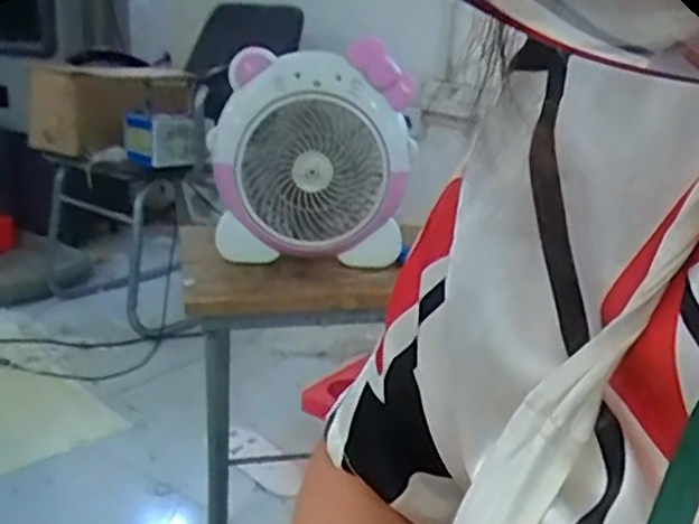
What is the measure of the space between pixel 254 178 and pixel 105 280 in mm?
1662

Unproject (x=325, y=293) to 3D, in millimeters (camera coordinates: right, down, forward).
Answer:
(-29, 39, 905)

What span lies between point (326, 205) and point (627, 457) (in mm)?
768

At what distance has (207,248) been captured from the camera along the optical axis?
1086 mm

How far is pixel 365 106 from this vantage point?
0.92 m

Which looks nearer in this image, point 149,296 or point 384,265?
point 384,265

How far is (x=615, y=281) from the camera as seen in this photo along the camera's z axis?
0.22 meters

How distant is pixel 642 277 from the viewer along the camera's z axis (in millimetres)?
214

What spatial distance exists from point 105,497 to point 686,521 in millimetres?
1408

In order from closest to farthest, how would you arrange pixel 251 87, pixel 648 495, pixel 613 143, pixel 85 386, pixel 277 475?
1. pixel 648 495
2. pixel 613 143
3. pixel 251 87
4. pixel 277 475
5. pixel 85 386

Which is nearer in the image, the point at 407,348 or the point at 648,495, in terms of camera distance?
the point at 648,495

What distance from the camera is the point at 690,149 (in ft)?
0.70

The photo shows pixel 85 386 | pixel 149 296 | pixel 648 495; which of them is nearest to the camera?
pixel 648 495

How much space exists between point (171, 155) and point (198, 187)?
41.6 cm

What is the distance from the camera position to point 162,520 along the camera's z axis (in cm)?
130.7

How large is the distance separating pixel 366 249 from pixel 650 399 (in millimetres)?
762

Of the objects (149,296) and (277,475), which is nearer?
(277,475)

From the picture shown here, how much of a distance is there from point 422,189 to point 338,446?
640 mm

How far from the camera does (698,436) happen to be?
0.18 m

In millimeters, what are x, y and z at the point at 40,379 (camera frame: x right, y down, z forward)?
(-707, 268, 1707)

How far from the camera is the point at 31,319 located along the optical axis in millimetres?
2069

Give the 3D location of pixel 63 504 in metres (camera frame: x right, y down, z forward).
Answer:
(-0.521, 0.441, 1.355)

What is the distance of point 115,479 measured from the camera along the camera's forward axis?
142.8 cm
